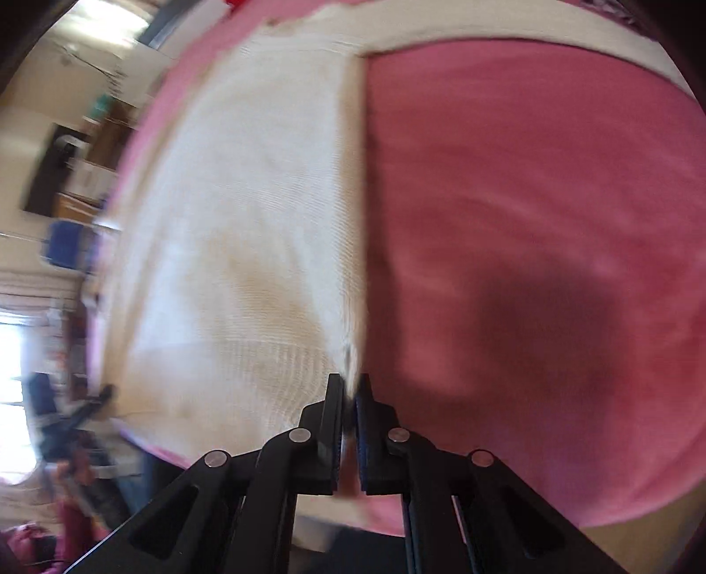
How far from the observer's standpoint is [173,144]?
0.974ft

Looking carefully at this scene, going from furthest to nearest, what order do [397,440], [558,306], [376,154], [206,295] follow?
[206,295], [376,154], [558,306], [397,440]

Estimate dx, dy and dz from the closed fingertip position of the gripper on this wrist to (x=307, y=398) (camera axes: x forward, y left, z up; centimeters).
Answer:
(0.5, 2.2, -1.0)

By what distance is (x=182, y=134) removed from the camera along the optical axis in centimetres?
28.6

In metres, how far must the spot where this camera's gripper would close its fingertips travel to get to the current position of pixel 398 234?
0.08

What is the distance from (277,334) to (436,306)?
8.4 centimetres

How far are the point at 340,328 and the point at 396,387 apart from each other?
38 millimetres

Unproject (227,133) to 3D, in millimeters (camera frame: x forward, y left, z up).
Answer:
(214, 121, 176)

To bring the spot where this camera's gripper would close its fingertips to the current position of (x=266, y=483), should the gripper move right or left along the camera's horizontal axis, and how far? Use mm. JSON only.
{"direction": "left", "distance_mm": 21}

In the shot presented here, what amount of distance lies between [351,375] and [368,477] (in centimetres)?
5.1

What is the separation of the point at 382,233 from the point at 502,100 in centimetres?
11.4

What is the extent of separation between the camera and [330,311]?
0.13 meters

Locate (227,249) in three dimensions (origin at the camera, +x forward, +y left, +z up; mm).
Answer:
(172, 83, 40)

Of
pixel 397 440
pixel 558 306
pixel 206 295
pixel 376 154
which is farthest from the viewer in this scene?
pixel 206 295

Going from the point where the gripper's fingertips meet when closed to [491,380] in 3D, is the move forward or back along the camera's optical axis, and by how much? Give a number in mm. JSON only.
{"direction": "back", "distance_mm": 24}

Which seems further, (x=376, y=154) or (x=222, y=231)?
(x=222, y=231)

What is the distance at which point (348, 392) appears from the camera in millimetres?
106

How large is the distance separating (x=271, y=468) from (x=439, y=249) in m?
0.11

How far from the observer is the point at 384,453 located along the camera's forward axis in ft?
0.23

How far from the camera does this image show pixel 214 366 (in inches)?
6.57

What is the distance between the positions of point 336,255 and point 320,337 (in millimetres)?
41

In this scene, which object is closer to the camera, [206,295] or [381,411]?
[381,411]

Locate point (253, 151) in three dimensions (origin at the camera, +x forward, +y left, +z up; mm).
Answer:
(180, 74, 123)

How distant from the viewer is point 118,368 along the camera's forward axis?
0.27m

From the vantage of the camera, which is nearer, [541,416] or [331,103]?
[541,416]

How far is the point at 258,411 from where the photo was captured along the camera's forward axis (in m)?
0.15

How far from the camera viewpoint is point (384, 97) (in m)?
0.14
